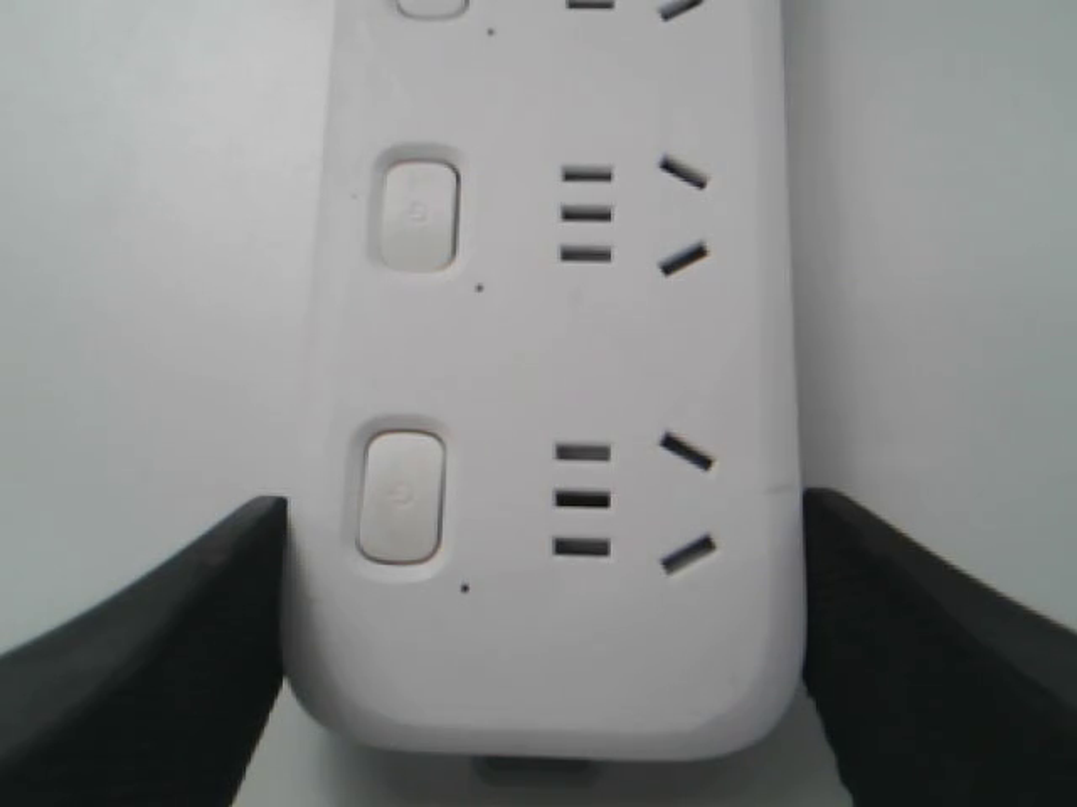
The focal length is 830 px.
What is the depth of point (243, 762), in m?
0.099
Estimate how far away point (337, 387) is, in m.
0.108
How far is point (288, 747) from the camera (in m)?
0.130
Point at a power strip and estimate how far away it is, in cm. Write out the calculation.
Pixel: (544, 564)
Edges: (308, 379), (793, 379)
Span in pixels = 793 - 308 = 485 px
Real span ≈ 6.3 cm
Depth = focal length * real span / span in pixels = 830 * 6.3 / 485 = 10.8 cm
